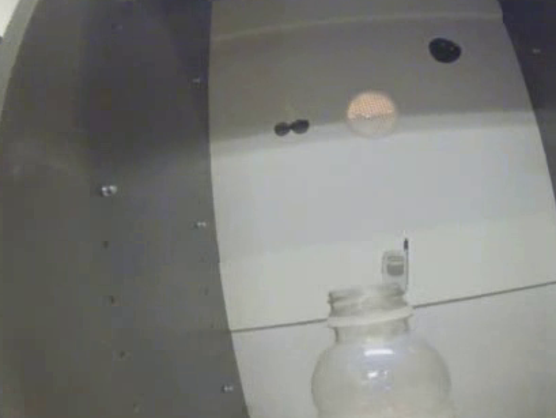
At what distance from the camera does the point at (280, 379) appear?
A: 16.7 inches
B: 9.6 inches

A

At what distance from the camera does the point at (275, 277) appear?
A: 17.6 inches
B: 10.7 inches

A

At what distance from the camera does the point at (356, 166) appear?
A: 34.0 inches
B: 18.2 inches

B

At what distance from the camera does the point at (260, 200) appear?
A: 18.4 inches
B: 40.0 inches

A

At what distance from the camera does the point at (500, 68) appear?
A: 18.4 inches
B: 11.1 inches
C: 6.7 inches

A

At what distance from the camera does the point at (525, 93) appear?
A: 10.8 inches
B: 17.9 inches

B

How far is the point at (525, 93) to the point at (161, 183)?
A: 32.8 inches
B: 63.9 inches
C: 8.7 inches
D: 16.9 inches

D

